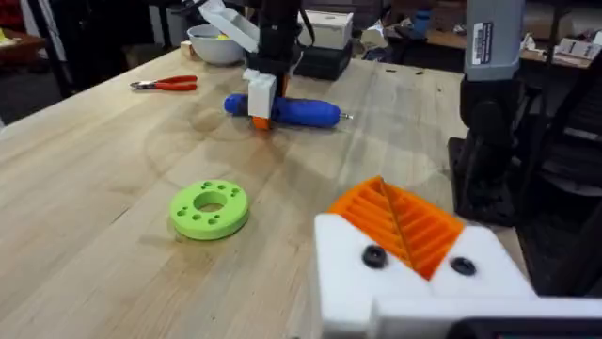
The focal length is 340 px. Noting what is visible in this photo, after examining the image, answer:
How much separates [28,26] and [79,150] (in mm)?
3232

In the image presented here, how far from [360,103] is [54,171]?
0.536 meters

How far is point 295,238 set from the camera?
1.261 feet

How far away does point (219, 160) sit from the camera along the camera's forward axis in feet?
1.657

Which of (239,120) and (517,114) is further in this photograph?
(239,120)

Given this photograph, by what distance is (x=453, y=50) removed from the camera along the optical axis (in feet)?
5.554

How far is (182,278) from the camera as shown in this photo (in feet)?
1.097

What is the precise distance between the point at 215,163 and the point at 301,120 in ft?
0.562

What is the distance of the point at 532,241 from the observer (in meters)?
1.478

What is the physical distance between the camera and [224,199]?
410 millimetres

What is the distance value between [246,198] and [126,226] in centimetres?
13.8

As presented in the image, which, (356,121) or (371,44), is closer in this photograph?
(356,121)

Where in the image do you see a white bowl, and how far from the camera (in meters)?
(214,42), 0.784 meters

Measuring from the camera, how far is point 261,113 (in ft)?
1.783

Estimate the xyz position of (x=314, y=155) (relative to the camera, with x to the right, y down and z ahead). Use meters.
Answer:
(0.025, -0.026, 0.527)

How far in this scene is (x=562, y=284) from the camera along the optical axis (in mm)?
270

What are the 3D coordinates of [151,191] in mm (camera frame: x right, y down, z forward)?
(-187, 24, 439)

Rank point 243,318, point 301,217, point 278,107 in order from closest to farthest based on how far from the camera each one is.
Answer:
point 243,318
point 301,217
point 278,107
